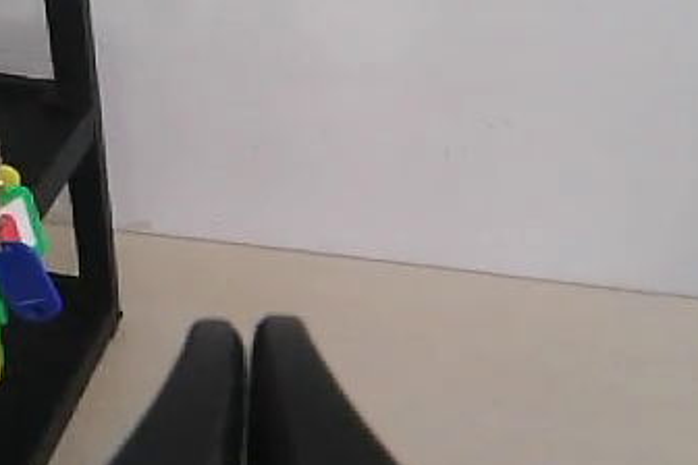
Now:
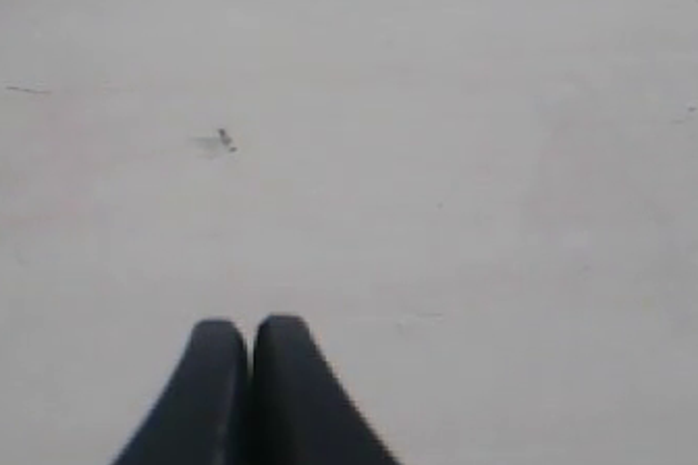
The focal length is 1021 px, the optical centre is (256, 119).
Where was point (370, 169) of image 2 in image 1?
out of view
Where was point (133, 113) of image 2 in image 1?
out of view
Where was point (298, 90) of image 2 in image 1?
out of view
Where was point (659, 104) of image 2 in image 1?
out of view
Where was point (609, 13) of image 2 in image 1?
out of view
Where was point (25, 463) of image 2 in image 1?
out of view
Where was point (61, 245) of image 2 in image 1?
out of view
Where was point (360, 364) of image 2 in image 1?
out of view
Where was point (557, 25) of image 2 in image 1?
out of view
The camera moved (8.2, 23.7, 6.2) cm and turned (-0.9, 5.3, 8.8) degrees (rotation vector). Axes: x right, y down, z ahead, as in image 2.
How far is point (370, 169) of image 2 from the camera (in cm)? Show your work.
Same point in image 1: out of view, so can't triangulate
Depth by eye: about 41.1 cm
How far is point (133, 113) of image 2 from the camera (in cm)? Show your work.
Same point in image 1: out of view, so can't triangulate
Depth by eye: about 45.6 cm
